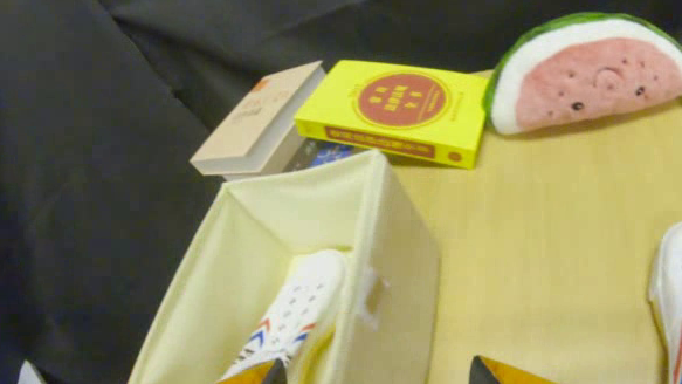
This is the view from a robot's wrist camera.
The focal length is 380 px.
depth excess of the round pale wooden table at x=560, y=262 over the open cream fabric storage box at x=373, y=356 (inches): 3.9
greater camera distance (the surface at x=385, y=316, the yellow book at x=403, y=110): yellow book at x=403, y=110
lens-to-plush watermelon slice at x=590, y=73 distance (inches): 14.1
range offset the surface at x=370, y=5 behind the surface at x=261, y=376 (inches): 21.5
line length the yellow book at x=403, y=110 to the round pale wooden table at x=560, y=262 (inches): 12.2
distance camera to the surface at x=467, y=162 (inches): 18.2
